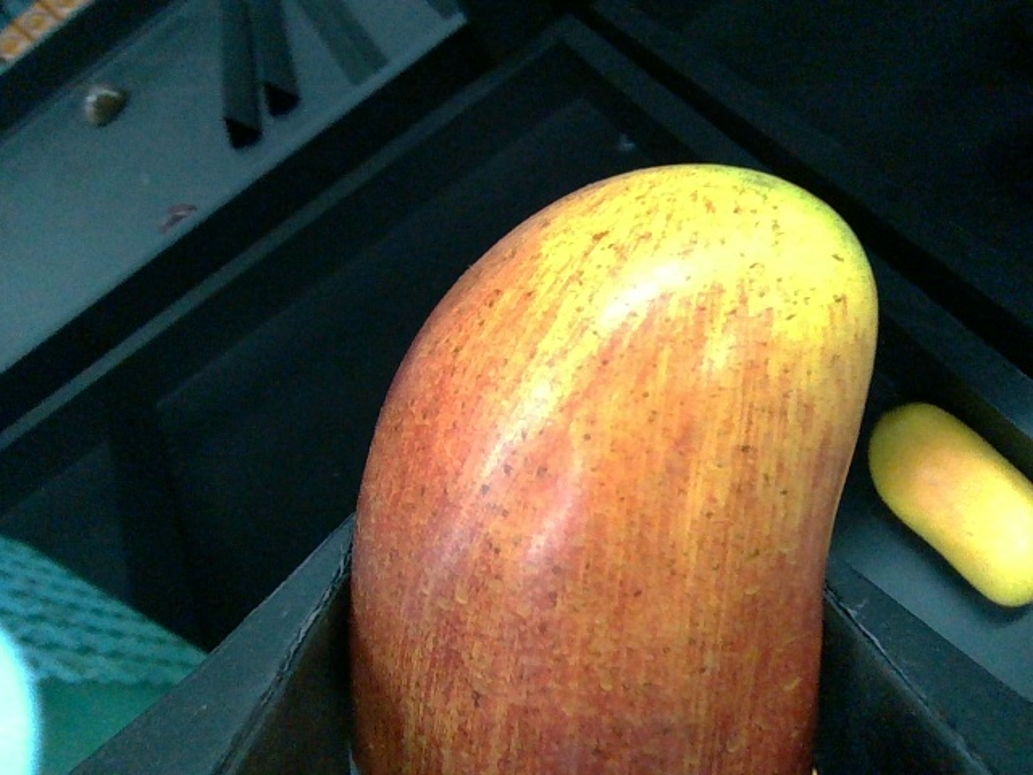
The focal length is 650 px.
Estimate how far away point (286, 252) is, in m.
0.660
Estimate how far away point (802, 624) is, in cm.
6.9
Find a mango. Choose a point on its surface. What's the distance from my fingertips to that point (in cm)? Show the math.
Where the fingertips would meet: pixel (567, 540), depth ≈ 10.0 cm
Mango: pixel (614, 469), depth ≈ 6.1 cm
Forward = object depth - fingertip depth = 6.1 - 10.0 = -3.9 cm
Right of the fingertips ≈ 0.1 cm
Down from the fingertips ≈ -1.6 cm
Straight-line distance = √(forward² + right² + down²) = √((-3.9)² + 0.1² + (-1.6)²) = 4.2 cm
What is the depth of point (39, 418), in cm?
67.2
